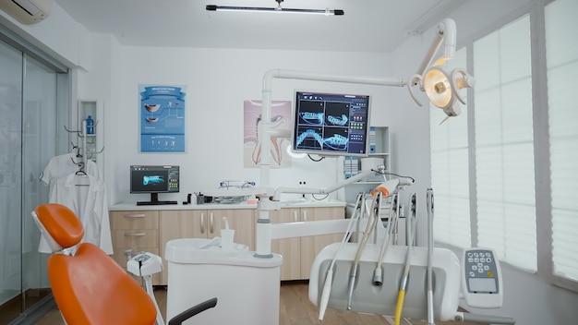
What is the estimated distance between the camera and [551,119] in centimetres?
222

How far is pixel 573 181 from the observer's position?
6.80ft

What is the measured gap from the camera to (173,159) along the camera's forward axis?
4.18 metres

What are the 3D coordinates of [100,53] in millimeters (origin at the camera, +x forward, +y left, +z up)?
(3846, 2022, 1171)

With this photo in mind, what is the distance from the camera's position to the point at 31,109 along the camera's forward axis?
3096mm

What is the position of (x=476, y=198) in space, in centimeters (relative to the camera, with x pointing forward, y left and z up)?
(293, -153, -29)

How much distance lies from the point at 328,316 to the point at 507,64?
2.38 m

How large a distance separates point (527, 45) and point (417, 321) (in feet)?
7.07

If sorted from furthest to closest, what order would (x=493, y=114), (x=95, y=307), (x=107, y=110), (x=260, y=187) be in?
1. (x=107, y=110)
2. (x=493, y=114)
3. (x=260, y=187)
4. (x=95, y=307)

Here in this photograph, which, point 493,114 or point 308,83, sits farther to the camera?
point 308,83

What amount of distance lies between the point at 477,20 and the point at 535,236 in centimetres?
174

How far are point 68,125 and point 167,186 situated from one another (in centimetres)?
115

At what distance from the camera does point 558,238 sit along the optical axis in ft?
7.14

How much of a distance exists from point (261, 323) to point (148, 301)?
0.65 metres

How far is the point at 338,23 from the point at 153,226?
2.77 metres

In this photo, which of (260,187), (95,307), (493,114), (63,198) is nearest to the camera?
(95,307)

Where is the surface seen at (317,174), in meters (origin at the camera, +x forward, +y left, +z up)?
(4.37, -0.34, -0.15)

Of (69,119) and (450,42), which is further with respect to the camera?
(69,119)

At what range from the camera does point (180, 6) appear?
3199 millimetres

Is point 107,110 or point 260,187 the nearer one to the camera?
point 260,187

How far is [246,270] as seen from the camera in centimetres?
183

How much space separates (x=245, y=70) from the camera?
4.30 m

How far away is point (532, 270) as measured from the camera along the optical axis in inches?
94.0
